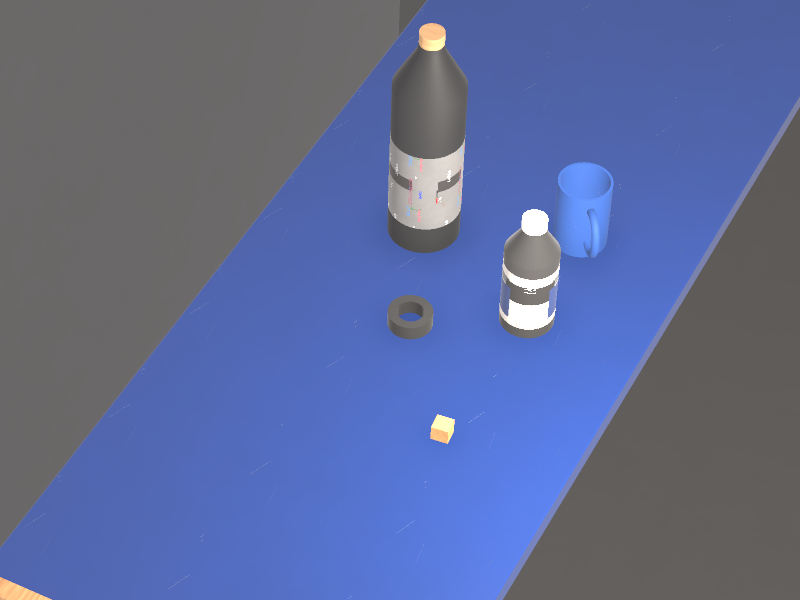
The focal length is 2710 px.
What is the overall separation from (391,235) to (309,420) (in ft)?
1.009

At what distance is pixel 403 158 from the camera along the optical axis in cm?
316.2

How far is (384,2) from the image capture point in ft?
14.166

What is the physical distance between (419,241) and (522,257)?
0.658 ft

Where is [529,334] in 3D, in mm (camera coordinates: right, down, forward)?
(151, 40, 3163)

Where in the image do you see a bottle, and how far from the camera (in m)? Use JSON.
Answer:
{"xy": [530, 278], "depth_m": 3.096}

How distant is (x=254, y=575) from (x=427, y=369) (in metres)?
0.357

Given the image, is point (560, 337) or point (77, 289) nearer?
point (560, 337)

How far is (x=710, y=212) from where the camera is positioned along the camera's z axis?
10.898 ft

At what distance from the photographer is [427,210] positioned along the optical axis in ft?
10.527

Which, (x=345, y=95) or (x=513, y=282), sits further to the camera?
(x=345, y=95)

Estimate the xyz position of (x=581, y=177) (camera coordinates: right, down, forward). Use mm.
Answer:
(218, -147, 3253)

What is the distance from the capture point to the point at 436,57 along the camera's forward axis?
10.085ft

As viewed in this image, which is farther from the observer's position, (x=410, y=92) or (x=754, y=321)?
(x=754, y=321)

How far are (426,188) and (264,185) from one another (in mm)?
964

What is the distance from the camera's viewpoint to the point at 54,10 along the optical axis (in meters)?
3.271

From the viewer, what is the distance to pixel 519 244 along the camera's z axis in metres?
3.085

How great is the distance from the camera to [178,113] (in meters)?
3.722
